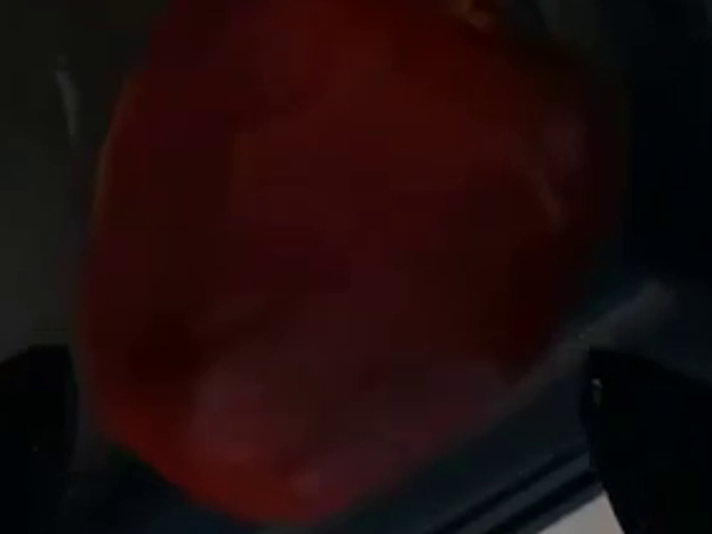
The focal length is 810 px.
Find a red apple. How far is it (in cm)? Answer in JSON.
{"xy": [344, 219], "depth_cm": 9.6}
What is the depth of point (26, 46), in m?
0.143
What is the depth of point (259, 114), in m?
0.093
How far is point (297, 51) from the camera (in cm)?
9.1
